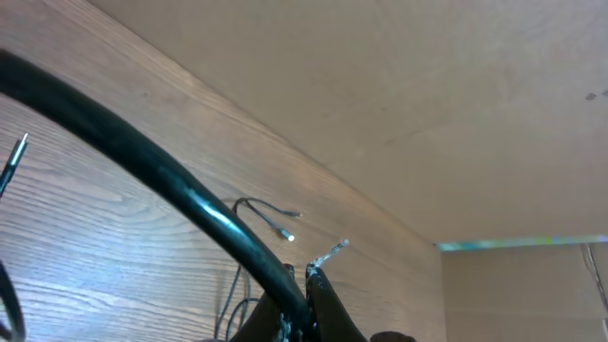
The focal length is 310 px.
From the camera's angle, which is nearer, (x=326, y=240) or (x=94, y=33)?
(x=94, y=33)

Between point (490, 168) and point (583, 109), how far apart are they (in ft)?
0.70

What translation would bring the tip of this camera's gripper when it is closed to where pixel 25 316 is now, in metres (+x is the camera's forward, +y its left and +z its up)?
(0.231, 0.297, -0.121)

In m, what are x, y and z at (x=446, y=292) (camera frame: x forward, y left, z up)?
(1.153, -0.530, -0.452)

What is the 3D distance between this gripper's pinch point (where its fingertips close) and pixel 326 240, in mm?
641

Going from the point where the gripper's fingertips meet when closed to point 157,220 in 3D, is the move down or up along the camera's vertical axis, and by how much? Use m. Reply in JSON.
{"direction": "down", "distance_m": 0.038}

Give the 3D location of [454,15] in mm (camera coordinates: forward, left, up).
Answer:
(409, -200, 209)

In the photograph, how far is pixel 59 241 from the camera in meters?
0.36

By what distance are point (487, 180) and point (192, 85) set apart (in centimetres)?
69.7

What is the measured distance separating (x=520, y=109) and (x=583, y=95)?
0.09m

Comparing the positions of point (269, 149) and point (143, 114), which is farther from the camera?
point (269, 149)

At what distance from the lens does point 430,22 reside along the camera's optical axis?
0.42m

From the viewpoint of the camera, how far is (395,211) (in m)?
0.95

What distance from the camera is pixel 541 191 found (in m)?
0.76

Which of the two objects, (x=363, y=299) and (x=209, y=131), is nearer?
(x=209, y=131)

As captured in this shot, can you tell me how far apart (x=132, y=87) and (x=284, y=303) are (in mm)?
506

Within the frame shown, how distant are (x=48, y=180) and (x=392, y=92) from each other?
0.52m

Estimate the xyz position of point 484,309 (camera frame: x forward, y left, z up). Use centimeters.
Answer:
(105.2, -61.6, -47.3)

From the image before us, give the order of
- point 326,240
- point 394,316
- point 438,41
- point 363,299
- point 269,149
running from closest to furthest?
point 438,41
point 269,149
point 326,240
point 363,299
point 394,316

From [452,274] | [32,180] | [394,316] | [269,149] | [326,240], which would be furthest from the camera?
[452,274]

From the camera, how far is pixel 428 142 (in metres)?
0.65

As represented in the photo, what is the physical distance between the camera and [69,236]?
0.37m

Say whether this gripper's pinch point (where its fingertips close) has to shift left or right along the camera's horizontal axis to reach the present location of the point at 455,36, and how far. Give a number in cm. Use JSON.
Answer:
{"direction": "right", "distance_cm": 21.5}

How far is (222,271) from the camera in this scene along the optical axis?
1.669 ft

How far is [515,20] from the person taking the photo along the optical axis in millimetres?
405

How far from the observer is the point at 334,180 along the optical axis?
801 millimetres

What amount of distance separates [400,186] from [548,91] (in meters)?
0.39
